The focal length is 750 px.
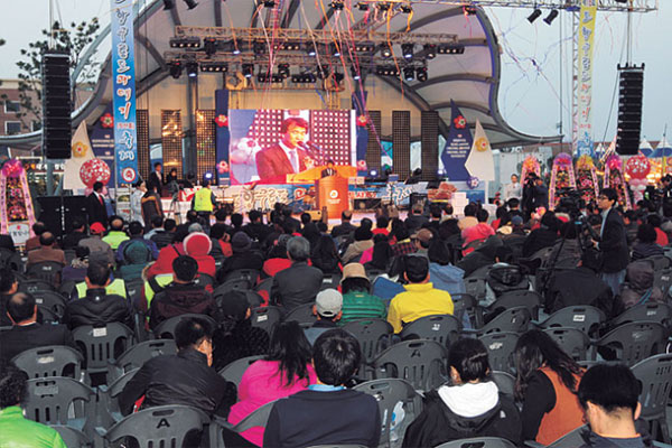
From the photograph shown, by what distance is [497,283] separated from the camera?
6.56 meters

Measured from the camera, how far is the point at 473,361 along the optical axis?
119 inches

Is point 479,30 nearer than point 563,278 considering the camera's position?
No

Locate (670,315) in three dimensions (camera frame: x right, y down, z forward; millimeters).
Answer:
(2344, 640, 5277)

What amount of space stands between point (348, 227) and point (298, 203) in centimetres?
996

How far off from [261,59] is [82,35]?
40.9 feet

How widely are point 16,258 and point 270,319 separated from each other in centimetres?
411

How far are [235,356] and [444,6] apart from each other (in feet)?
70.4

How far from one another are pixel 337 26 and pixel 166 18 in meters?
5.30

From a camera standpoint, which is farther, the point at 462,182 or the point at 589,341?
the point at 462,182

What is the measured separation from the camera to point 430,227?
9.20 m

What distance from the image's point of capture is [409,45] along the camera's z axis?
2156 cm

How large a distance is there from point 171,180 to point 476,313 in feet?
45.2

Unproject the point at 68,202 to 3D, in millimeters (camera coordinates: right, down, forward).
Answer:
(-4765, -390, 13430)

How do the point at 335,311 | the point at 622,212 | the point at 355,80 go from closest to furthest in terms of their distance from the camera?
the point at 335,311 → the point at 622,212 → the point at 355,80

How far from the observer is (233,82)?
24.6 m

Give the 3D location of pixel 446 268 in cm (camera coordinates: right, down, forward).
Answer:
(90, 36, 612)

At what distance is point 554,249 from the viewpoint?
7.70 metres

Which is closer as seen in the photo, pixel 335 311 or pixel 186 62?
pixel 335 311

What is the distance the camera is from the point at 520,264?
7.46 m

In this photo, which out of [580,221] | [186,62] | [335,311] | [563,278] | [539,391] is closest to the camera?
[539,391]

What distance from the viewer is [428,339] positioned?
4250 mm

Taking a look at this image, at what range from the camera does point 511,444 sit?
107 inches
